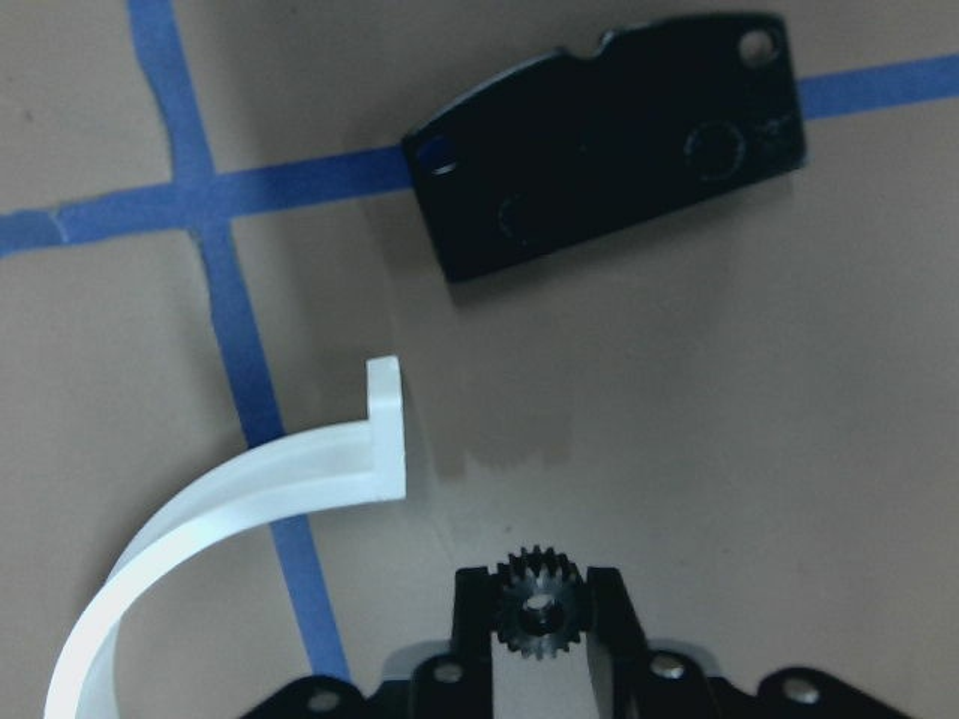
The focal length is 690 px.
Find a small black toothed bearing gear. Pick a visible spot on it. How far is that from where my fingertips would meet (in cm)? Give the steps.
Where the fingertips would meet: at (537, 611), depth ≈ 16.0 cm
Small black toothed bearing gear: at (541, 614), depth ≈ 14.7 cm
Ahead = object depth − fingertip depth = 14.7 − 16.0 = -1.3 cm
Right of the fingertips ≈ 0.0 cm
Down from the fingertips ≈ -0.4 cm
Distance = √(ahead² + right² + down²) = √((-1.3)² + 0.0² + (-0.4)²) = 1.4 cm
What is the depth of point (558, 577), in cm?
14.4
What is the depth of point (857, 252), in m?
0.179
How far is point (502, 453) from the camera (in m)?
0.183
